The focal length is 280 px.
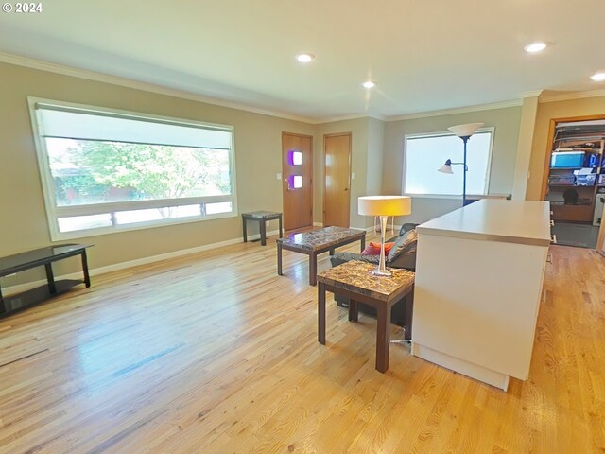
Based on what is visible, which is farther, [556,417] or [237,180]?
[237,180]

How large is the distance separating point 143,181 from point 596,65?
5.87m

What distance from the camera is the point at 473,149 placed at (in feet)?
18.3

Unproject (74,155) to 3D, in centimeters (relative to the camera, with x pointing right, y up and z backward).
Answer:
(-277, 87, -345)

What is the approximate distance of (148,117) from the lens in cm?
402

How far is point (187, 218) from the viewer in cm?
466

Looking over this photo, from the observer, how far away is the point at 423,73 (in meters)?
3.50

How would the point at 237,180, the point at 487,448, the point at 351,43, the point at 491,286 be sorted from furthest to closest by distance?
1. the point at 237,180
2. the point at 351,43
3. the point at 491,286
4. the point at 487,448

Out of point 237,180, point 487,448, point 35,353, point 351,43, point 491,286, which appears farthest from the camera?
point 237,180

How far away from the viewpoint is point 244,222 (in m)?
5.38

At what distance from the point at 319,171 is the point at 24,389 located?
6.09m

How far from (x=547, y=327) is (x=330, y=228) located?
8.85 feet

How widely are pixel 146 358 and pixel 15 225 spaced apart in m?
2.47

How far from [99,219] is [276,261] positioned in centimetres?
243

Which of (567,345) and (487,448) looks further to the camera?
(567,345)

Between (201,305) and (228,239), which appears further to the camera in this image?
(228,239)

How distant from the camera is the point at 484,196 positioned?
504 cm

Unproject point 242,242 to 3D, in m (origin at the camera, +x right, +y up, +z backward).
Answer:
(-1.15, -0.30, -5.45)

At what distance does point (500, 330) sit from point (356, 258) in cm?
135

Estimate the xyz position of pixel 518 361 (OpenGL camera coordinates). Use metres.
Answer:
(1.24, -0.77, -1.63)

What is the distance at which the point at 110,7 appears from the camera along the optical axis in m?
2.11

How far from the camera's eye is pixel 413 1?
2021 mm

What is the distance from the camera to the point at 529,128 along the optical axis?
4387 millimetres
